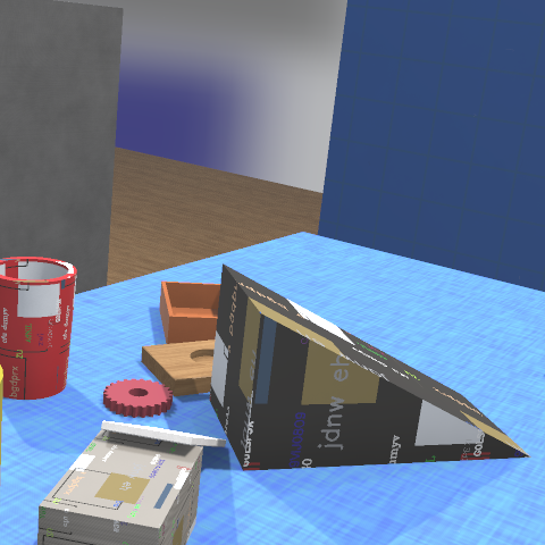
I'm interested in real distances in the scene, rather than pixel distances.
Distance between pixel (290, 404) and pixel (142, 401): 11.0cm
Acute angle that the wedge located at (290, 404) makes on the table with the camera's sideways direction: 16 degrees
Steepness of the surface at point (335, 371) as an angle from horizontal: 90 degrees
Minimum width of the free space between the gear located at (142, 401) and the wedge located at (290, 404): 2.6cm
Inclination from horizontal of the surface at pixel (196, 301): 90 degrees
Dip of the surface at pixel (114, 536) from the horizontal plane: 90 degrees
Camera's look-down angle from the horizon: 16 degrees
